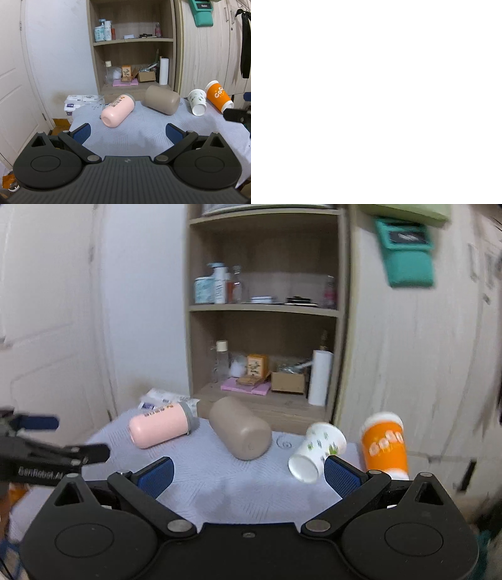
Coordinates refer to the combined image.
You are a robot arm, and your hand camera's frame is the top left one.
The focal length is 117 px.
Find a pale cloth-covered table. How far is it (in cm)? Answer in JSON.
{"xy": [141, 135], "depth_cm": 29.8}
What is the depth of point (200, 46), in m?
0.523
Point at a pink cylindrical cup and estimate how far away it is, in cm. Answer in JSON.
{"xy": [117, 112], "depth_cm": 31.6}
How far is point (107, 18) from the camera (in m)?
0.745
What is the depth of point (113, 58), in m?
0.901
